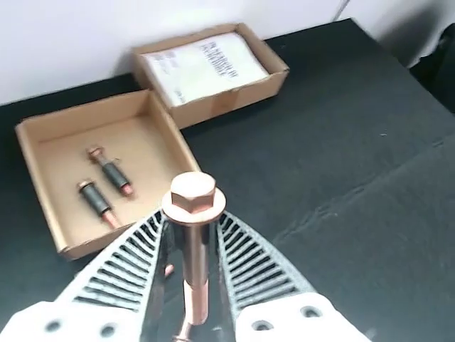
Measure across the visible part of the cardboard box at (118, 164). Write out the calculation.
Real size: about 16.4 cm
Endpoints: (37, 193), (184, 141)
Size in the image = sqrt((184 - 37)^2 + (193 - 141)^2) = 156 px
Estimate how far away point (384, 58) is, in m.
0.644
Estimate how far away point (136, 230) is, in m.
0.110
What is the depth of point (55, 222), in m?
0.307
